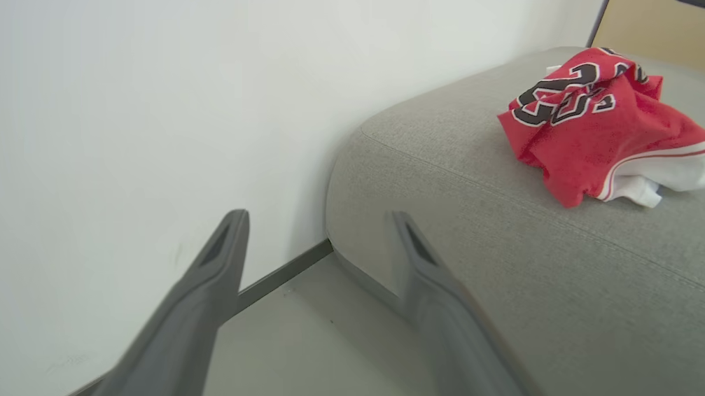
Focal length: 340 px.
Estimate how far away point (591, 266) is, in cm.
32.9
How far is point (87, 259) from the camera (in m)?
0.40
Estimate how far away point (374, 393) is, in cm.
51.1
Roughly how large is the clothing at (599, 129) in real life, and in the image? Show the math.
Physical size ~ 16.9 cm
Edges: (550, 72), (659, 198)
Size in pixels = sqrt((659 - 550)**2 + (198 - 72)**2) = 167 px
